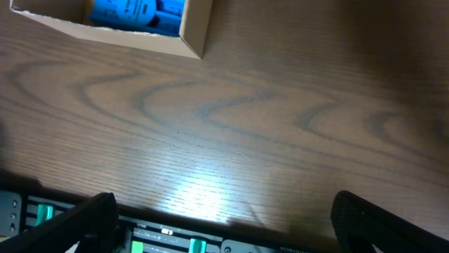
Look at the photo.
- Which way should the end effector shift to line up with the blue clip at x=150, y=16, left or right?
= left
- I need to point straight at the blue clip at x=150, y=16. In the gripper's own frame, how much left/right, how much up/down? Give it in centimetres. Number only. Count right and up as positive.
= [-9.5, 7.8]
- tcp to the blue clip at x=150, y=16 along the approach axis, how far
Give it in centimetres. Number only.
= 25.4
